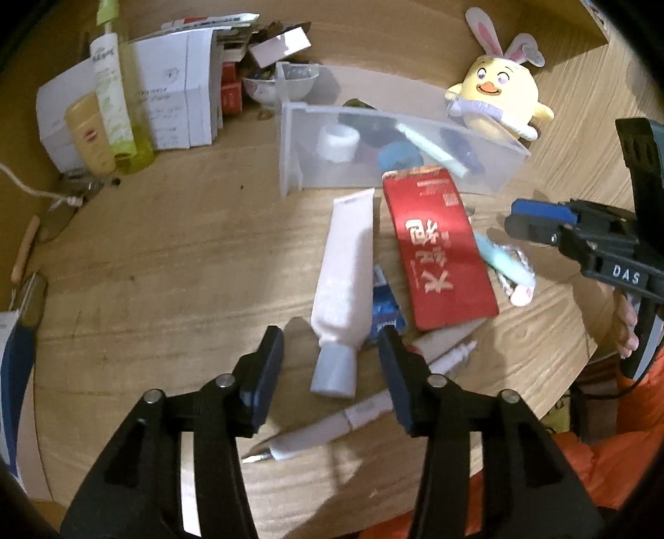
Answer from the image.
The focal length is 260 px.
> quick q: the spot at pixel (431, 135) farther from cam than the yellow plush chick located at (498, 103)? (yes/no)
No
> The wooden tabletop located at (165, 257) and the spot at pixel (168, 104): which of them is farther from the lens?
The spot at pixel (168, 104)
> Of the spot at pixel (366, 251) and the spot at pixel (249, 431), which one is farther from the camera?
The spot at pixel (366, 251)
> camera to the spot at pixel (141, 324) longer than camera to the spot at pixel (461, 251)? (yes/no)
No
